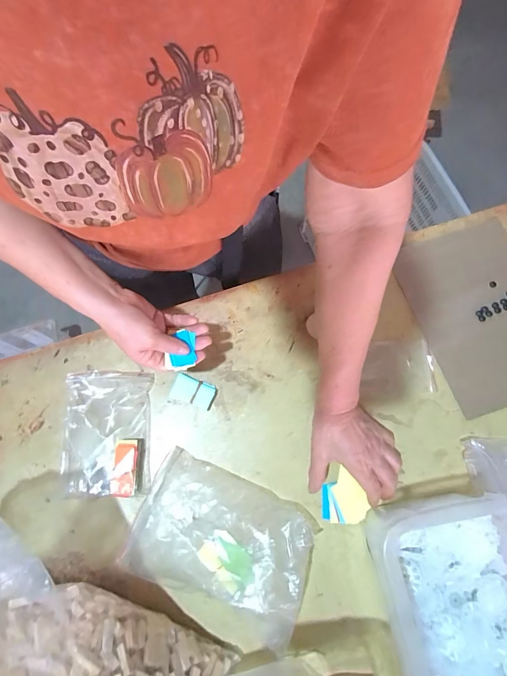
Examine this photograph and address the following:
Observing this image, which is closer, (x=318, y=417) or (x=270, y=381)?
(x=318, y=417)

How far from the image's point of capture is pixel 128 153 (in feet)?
0.728

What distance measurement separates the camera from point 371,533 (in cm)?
45.9

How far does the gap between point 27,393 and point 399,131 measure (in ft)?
1.899

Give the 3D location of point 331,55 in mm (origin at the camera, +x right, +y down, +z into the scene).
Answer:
(45, -165, 187)

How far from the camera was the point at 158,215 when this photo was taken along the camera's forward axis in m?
0.296

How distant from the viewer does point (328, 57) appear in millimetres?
189

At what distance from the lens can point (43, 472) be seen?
1.563 feet

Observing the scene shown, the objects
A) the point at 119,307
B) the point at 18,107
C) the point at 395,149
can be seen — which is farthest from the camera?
the point at 119,307

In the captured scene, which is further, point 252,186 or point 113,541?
point 113,541

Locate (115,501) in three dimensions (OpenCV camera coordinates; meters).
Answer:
(-0.191, 0.223, 0.464)

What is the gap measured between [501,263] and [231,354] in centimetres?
46.6

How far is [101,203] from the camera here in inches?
10.62

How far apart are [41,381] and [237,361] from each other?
12.10 inches

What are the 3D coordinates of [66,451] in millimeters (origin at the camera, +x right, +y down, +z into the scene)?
(-262, 157, 465)

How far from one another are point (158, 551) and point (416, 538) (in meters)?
0.328

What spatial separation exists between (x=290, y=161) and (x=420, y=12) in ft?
0.433

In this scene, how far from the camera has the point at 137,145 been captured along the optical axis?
21.7cm

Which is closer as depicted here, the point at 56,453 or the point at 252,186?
the point at 252,186

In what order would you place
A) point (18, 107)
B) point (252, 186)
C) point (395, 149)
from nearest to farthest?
point (18, 107), point (395, 149), point (252, 186)

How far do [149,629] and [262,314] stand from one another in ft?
1.344

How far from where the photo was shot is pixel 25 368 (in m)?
0.516

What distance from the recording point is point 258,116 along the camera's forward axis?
0.217m
